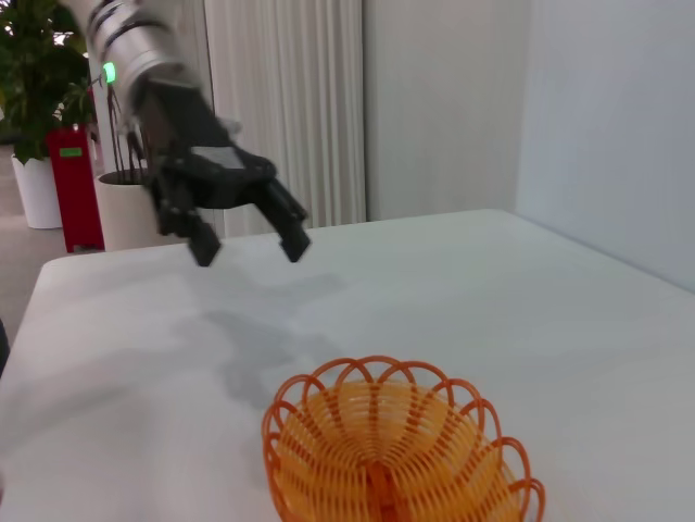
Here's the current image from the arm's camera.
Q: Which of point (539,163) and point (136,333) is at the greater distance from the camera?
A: Point (539,163) is further.
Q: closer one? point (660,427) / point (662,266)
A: Point (660,427) is nearer.
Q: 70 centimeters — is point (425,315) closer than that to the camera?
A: yes
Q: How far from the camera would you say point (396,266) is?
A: Depth: 70.9 centimeters.
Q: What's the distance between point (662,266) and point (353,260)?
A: They're about 31.5 centimeters apart.
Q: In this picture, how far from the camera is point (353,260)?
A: It's roughly 73.3 centimeters from the lens.
